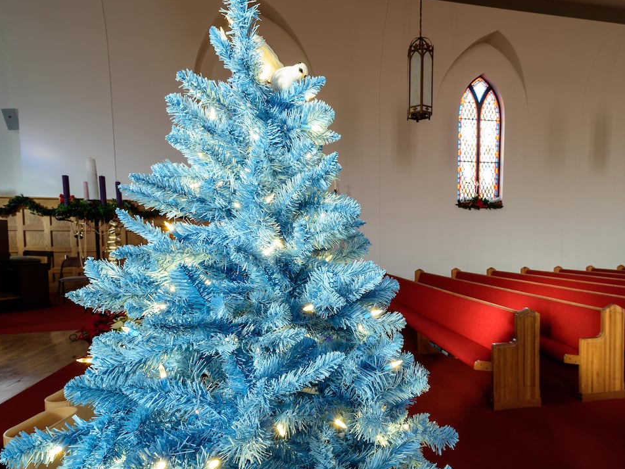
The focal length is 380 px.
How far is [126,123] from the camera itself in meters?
6.93

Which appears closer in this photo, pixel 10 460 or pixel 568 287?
pixel 10 460

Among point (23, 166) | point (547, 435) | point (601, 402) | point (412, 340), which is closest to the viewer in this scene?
point (547, 435)

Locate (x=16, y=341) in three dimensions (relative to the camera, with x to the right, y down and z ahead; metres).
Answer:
(-2.32, 0.87, 3.38)

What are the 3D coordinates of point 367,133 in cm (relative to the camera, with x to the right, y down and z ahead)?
(115, -197, 751)

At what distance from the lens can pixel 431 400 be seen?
295 centimetres

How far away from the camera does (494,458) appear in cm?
210

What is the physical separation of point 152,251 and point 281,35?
7.40 meters

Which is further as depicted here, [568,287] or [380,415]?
[568,287]

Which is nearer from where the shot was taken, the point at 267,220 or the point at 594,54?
the point at 267,220

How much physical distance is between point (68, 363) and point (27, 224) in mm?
4464

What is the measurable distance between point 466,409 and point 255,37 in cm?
286

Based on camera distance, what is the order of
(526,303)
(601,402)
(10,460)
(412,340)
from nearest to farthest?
(10,460)
(601,402)
(526,303)
(412,340)

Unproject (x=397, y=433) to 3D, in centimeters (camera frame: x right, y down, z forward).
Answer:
(21, 48, 88)

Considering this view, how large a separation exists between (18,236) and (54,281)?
82 centimetres

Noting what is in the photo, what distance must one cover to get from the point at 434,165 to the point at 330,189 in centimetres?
717

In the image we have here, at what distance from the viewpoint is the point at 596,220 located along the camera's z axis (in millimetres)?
7989

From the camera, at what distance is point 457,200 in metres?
7.79

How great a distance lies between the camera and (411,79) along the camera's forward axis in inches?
234

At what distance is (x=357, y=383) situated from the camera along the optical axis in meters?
0.85

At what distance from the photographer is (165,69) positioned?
22.9 ft

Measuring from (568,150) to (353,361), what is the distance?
938cm

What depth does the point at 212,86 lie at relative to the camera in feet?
3.41
